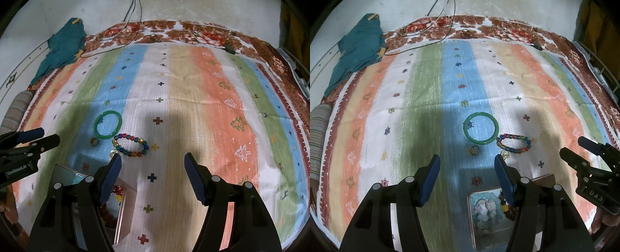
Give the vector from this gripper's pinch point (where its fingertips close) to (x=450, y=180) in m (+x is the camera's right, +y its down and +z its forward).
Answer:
(-0.030, 0.059, 0.066)

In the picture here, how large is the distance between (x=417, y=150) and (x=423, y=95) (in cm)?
14.5

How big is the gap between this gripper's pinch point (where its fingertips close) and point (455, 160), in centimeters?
9.2

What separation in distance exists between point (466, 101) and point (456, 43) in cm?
35.2

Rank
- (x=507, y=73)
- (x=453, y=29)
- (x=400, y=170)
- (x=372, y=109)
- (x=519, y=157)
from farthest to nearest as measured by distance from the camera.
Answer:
(x=453, y=29) > (x=507, y=73) > (x=372, y=109) > (x=519, y=157) > (x=400, y=170)

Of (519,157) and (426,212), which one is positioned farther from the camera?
(519,157)

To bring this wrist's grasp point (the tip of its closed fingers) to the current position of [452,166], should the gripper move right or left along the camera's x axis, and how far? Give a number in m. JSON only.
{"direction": "left", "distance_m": 0.026}

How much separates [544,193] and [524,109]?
0.248m

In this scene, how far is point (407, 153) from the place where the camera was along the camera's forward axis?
21.1 cm

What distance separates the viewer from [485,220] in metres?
0.160

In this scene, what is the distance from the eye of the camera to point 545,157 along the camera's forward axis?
0.217 m

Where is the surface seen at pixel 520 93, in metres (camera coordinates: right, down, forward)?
(0.148, -0.095, 0.295)

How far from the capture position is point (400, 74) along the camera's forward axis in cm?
32.7

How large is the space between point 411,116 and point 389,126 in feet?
0.193

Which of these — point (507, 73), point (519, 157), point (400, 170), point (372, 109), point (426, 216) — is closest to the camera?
point (426, 216)

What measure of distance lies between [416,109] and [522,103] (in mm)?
267

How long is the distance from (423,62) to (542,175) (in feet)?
1.583

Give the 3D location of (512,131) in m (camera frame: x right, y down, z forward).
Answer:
(0.099, 0.007, 0.246)

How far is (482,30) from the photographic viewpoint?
20.07 inches

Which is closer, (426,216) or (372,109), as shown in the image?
(426,216)

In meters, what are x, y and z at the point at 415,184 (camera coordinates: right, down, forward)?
(-0.035, 0.038, 0.069)

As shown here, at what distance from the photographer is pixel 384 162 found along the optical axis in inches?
7.75

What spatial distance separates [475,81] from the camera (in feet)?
1.023

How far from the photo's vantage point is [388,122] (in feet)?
0.789

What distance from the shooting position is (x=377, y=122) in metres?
0.238

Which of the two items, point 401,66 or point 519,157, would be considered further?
point 401,66

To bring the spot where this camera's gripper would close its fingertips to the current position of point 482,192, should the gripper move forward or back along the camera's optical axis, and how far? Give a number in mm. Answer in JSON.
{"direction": "forward", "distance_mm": 55}
